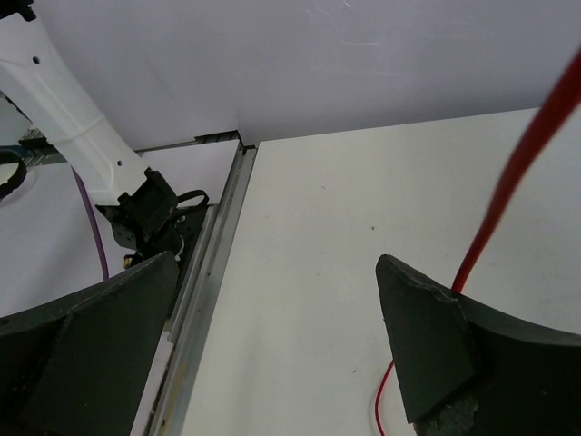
Estimate depth: point (381, 214).
=> About 51.3 centimetres
From where this photo was taken, how far away is the metal rail at (204, 263)?
=> About 52.8 centimetres
